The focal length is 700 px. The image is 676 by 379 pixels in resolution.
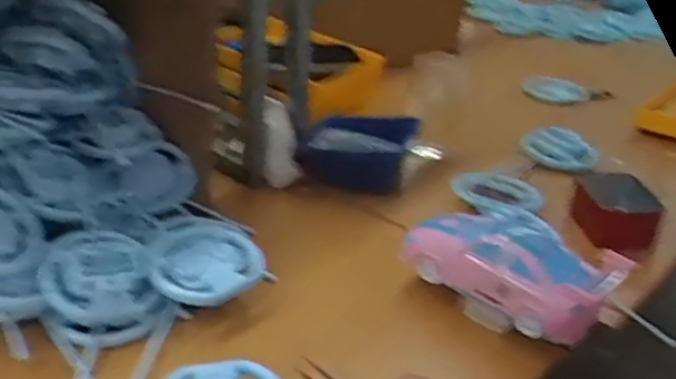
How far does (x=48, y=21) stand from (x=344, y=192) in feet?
1.26

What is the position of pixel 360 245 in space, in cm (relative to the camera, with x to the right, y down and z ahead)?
(2.6, 6.4, 79.9)

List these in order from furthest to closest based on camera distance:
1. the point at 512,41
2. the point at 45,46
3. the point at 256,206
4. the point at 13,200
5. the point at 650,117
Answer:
the point at 512,41 → the point at 650,117 → the point at 256,206 → the point at 45,46 → the point at 13,200

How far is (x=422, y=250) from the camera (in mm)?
672

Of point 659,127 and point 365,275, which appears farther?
point 659,127

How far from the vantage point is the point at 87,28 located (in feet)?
2.49

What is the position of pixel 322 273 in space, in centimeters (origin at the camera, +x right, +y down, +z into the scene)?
(-1.7, 9.3, 77.2)

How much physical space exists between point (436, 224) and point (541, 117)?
533 millimetres

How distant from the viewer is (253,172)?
0.87 meters

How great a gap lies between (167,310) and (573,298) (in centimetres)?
36.2

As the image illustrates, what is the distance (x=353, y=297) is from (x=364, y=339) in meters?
0.05

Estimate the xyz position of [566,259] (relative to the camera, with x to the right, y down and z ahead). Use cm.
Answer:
(19.9, 6.1, 61.2)

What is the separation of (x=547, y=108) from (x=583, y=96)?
0.258ft

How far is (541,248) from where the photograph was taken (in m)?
0.61

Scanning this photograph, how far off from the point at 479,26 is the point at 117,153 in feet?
3.01

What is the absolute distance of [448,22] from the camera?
1.09 m

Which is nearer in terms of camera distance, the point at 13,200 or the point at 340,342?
the point at 13,200

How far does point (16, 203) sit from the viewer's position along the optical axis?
654 millimetres

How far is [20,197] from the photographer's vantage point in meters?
0.66

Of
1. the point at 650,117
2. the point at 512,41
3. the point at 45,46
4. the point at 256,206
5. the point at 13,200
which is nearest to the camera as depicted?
the point at 13,200

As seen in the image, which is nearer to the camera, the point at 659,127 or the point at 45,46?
the point at 45,46

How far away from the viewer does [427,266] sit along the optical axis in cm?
66.9

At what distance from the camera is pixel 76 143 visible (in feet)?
2.56
